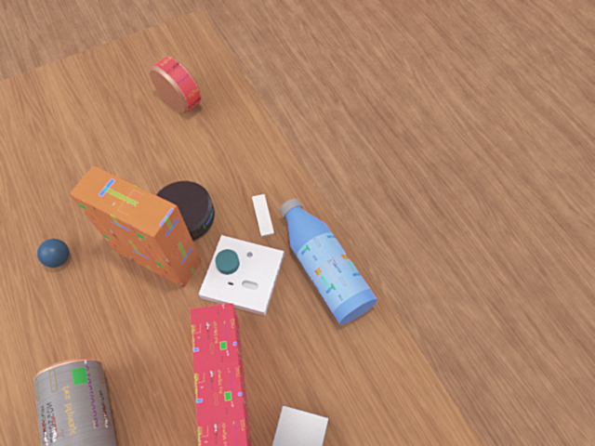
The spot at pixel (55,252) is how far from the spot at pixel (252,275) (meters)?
0.262
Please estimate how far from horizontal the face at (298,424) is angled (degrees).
0
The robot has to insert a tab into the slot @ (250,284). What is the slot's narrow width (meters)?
0.011
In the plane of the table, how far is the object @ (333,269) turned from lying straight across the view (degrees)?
60
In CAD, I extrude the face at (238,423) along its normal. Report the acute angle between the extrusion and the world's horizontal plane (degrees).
90
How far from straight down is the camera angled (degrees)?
27
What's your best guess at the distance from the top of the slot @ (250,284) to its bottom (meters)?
0.010
